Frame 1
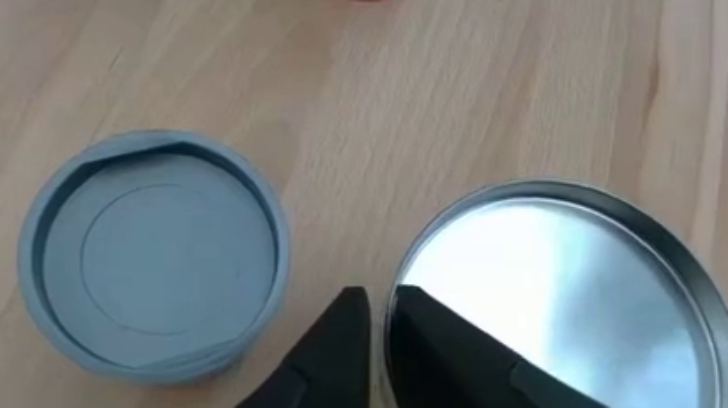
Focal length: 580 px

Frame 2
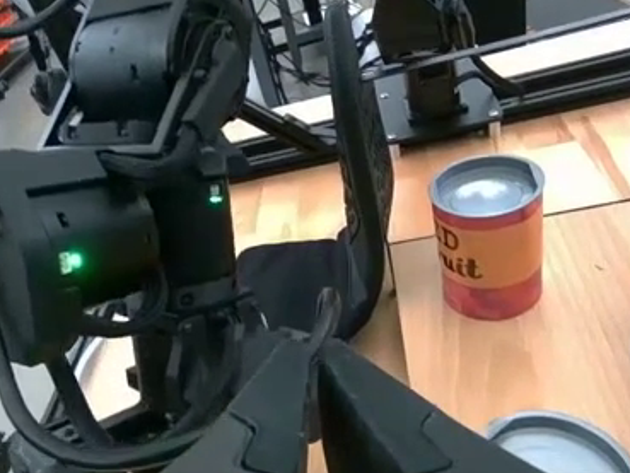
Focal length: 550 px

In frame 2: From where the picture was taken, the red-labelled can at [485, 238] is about 314 millimeters away.
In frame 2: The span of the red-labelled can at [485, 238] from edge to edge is 60 millimeters.
